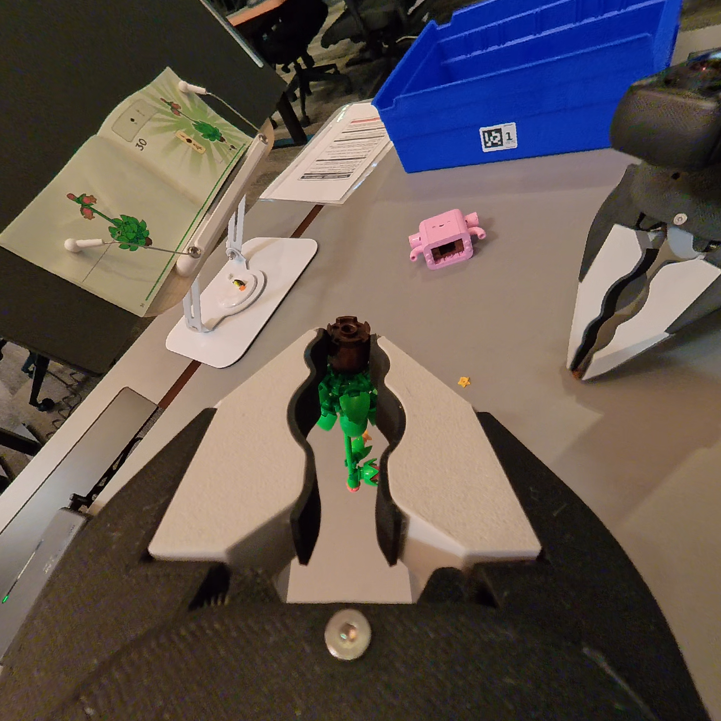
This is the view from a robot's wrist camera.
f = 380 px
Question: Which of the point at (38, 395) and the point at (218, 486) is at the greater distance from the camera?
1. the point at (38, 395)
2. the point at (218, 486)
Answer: 1

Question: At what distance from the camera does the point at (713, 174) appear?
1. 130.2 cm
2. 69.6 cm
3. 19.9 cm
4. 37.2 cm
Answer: 3

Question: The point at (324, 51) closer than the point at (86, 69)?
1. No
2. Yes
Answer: 1

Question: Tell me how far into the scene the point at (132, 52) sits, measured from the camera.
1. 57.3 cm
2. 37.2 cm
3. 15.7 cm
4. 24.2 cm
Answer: 2

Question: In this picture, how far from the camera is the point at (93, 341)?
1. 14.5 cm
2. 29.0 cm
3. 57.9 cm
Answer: 2

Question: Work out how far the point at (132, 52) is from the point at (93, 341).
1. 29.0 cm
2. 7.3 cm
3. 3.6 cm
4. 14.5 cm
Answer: 1

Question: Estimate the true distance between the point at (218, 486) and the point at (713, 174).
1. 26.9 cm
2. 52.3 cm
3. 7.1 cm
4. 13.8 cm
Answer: 1

